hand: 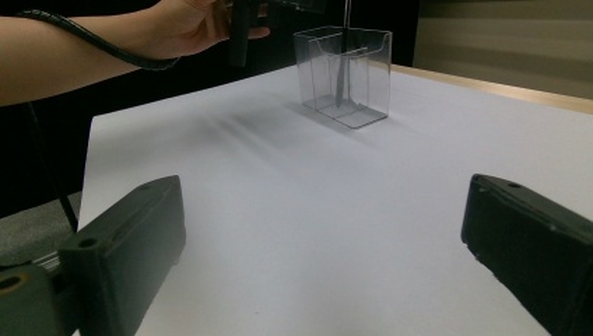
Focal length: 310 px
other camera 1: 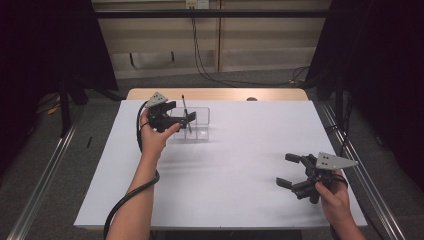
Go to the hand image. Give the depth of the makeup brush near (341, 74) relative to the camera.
13.3 in, roughly.
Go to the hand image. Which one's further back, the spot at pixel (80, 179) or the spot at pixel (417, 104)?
That's the spot at pixel (80, 179).
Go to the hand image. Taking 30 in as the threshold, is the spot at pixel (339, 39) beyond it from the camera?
no
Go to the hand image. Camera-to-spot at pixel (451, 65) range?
57.1 in.
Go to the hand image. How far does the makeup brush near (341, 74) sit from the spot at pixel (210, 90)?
Roughly 13.7 in in a straight line.
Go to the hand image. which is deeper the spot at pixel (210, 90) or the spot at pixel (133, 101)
My answer is the spot at pixel (133, 101).
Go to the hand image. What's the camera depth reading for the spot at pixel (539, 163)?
About 10.3 in from the camera.
